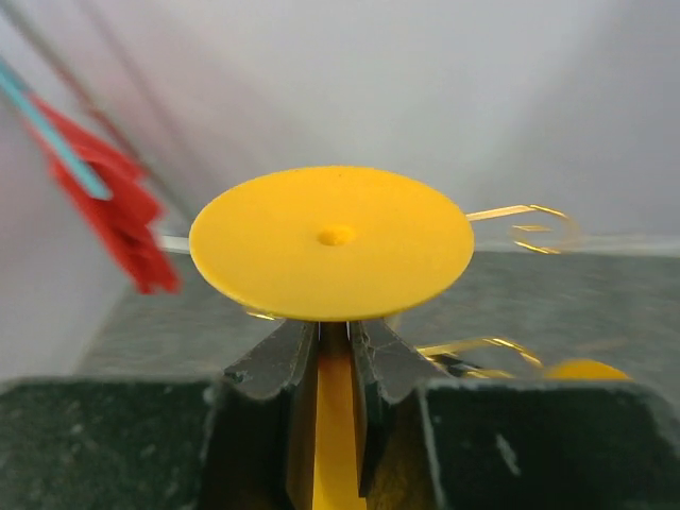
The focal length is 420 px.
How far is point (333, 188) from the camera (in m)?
0.131
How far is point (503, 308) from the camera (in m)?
0.620
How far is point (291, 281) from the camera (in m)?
0.096
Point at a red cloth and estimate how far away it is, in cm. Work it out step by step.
Pixel: (121, 218)
Edge pixels: (47, 105), (179, 283)
Size in pixels = sqrt((179 - 47)**2 + (283 - 105)**2) = 222 px
Real size ~ 28.3 cm
Distance = focal length * real size / size in pixels = 420 * 28.3 / 222 = 53.5 cm
